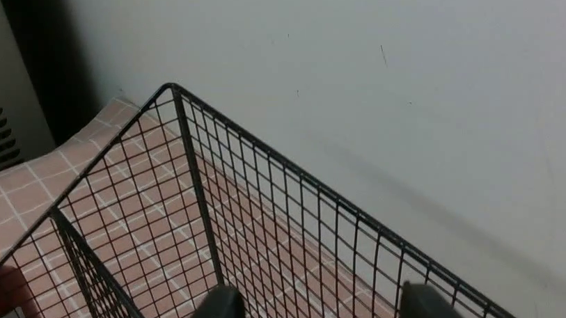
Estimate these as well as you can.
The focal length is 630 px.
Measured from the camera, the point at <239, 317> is 105 millimetres away.
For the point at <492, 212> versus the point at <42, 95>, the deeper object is the point at <42, 95>.
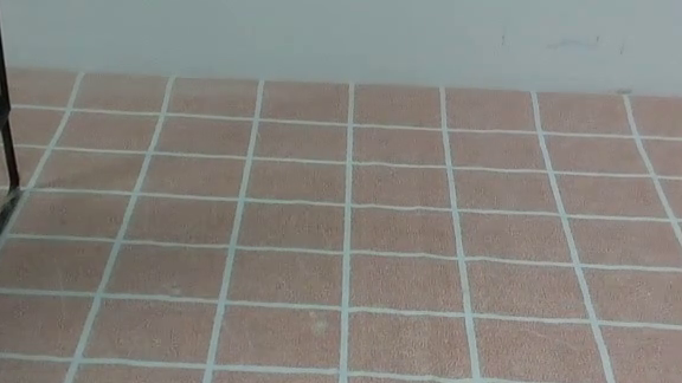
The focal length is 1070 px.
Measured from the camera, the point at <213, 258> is 448 millimetres away.
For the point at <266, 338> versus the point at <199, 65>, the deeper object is the point at <199, 65>.
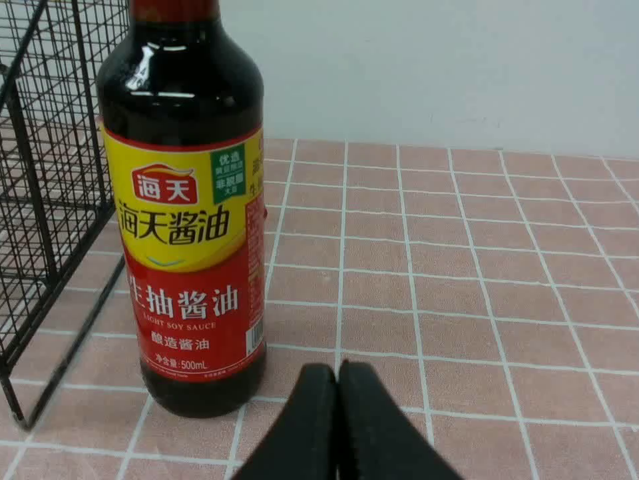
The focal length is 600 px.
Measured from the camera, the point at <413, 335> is 366 millimetres away.
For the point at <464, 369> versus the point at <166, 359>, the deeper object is the point at <464, 369>.
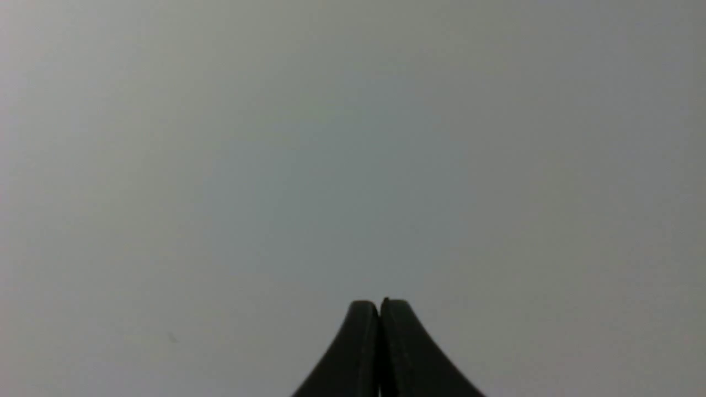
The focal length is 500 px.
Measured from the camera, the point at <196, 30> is 385 millimetres away.
